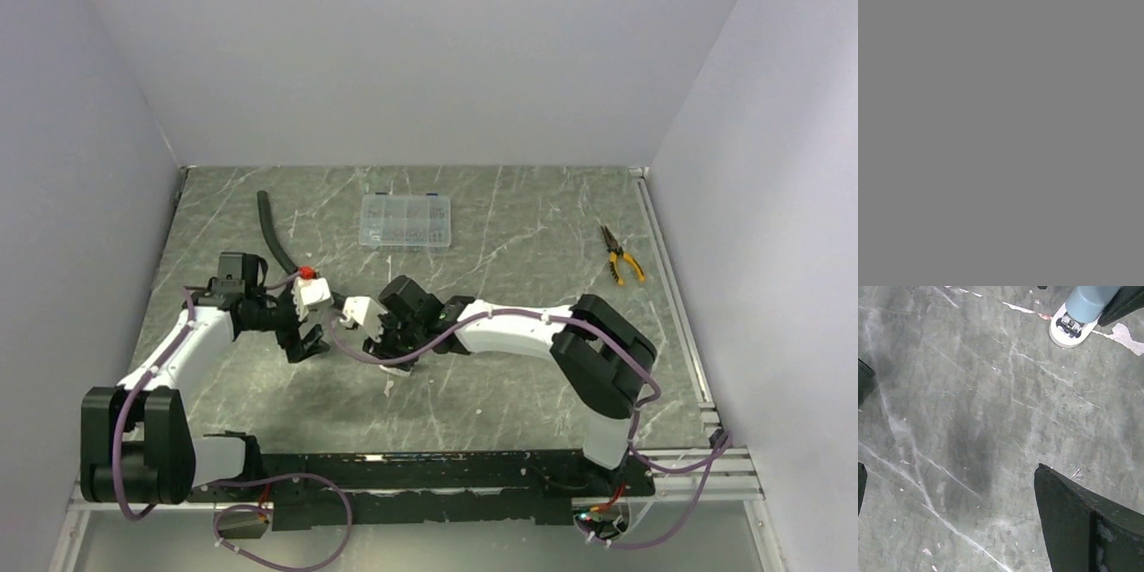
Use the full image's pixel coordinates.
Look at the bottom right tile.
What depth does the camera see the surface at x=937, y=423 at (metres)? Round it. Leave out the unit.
0.22
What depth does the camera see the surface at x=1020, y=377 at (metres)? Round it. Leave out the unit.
0.23
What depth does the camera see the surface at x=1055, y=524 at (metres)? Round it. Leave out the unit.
0.12
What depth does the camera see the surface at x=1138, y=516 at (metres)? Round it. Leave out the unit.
0.09
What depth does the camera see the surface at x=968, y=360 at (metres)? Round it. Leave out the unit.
0.23
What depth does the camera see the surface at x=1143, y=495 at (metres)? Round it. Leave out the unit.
0.23
